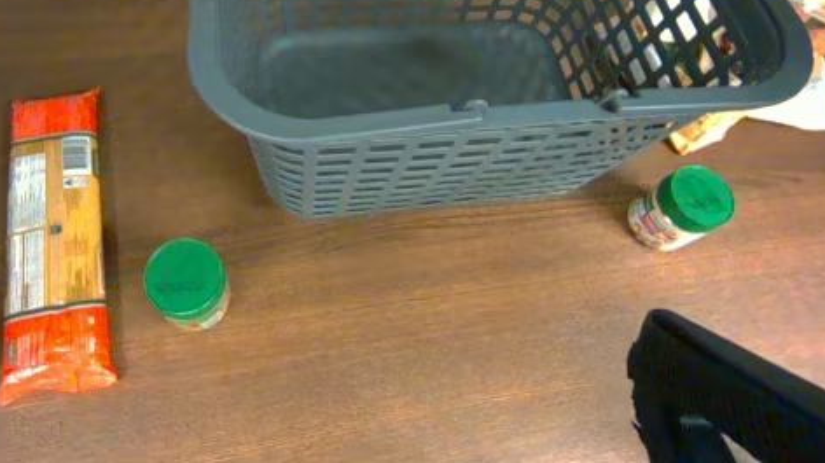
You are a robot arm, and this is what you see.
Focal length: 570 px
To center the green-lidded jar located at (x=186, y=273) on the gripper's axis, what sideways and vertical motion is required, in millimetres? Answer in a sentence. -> To center the green-lidded jar located at (x=186, y=273) on the tool axis, the gripper moves 133 millimetres to the left and 232 millimetres down.
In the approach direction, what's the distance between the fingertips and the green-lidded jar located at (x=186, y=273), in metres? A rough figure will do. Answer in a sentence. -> The green-lidded jar located at (x=186, y=273) lies ahead of the gripper tips, along the gripper axis, by 0.31 metres.
